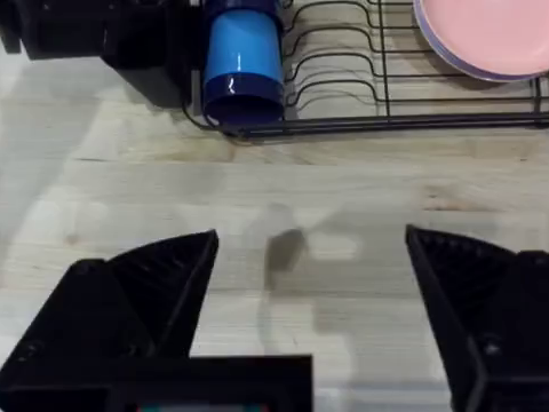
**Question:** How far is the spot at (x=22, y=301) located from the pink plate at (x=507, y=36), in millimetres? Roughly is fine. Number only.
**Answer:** 552

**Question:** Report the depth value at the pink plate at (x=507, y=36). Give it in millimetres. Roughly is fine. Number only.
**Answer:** 389

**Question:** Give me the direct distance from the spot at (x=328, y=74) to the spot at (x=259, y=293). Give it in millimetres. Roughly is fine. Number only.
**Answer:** 240

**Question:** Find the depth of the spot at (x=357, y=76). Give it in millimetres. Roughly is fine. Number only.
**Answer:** 439

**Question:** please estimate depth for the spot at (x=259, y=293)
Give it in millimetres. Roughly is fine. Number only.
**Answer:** 425

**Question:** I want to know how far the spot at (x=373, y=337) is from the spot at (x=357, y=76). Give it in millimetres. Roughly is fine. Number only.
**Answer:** 270

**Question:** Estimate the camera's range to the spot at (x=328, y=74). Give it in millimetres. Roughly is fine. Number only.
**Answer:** 442

